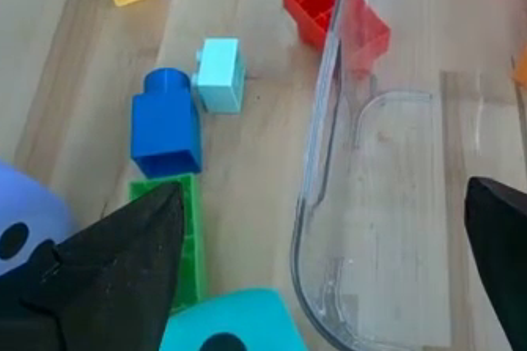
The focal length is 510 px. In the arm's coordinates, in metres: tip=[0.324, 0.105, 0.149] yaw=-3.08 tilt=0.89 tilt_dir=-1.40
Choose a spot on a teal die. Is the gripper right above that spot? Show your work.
Teal die: at (236, 348)
Going straight down, the gripper lands at: (352, 326)
Error right in the image: about -0.038 m
Error up in the image: about -0.018 m
Image right, in the arm's axes = (cos(yaw), sin(yaw)) = (cos(-3.08), sin(-3.08)) = (-0.998, -0.062)
Image up, in the arm's axes = (-sin(yaw), cos(yaw)) = (0.062, -0.998)
Move = error right * image right + error up * image up = -0.038 * (-0.998, -0.062) + (-0.018) * (0.062, -0.998) = (0.037, 0.020) m
New position = tip + move = (0.324, 0.105) + (0.037, 0.020) = (0.361, 0.125) m
Length of the move = sqrt(0.037^2 + 0.020^2) = 0.042 m
Lined up (within 0.02 m)? 0.042 >= 0.02, so no
